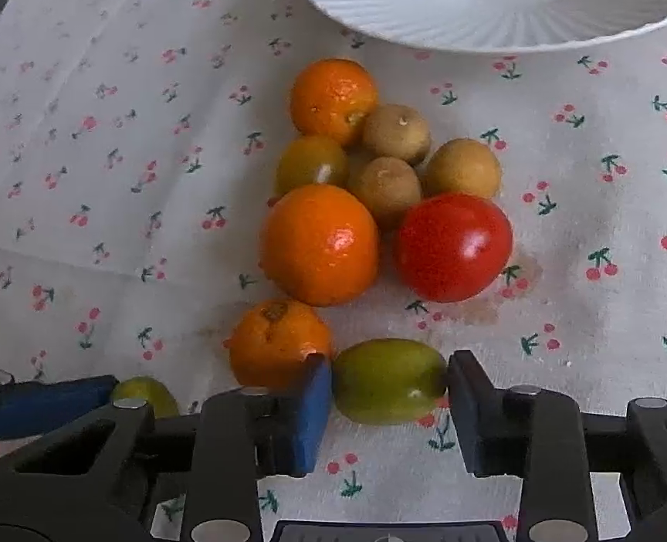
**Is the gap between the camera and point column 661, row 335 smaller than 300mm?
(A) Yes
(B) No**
(A) Yes

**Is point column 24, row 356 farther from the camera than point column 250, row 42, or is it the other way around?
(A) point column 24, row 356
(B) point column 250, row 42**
(B) point column 250, row 42

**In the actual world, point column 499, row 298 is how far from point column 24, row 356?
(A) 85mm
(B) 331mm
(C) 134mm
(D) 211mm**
(D) 211mm

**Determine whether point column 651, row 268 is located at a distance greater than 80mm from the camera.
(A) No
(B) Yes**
(B) Yes

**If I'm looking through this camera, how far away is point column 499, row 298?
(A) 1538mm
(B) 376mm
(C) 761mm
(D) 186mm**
(D) 186mm

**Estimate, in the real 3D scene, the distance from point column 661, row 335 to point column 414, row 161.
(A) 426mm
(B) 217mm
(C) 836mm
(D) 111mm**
(D) 111mm

